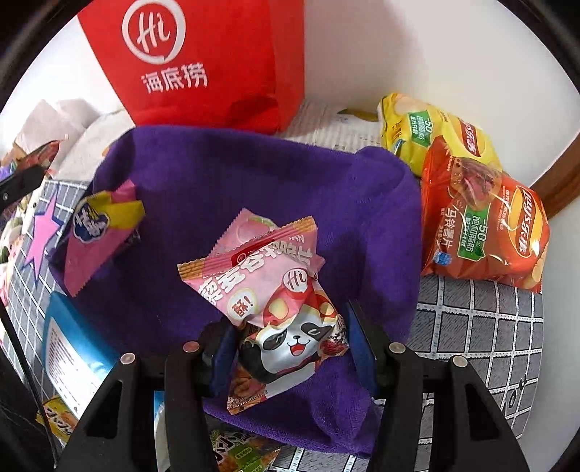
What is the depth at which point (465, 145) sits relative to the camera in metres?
0.17

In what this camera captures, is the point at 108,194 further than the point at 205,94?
No

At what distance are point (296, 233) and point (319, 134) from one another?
6.80 inches

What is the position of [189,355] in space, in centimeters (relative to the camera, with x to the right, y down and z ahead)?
(-3.8, 3.9, 6.7)

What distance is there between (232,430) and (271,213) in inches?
7.06

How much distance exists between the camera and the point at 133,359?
0.194 ft

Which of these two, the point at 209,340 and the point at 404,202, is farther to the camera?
the point at 404,202

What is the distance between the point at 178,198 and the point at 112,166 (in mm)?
121

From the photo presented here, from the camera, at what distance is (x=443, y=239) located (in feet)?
0.46

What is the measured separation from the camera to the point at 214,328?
87 millimetres

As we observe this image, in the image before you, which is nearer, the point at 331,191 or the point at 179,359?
the point at 179,359

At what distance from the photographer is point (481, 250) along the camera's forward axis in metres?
0.14

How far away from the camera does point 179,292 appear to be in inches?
6.32

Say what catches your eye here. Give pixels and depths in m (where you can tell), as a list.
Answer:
- pink-and-yellow packet (98, 233)
- green packet (240, 451)
- panda (290, 341): 0.086 m
- blue box (75, 348)

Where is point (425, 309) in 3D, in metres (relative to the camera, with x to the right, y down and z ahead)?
(0.104, 0.050, 0.152)

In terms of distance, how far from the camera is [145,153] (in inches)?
8.23

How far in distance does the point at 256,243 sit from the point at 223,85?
0.536ft

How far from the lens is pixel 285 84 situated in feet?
0.57
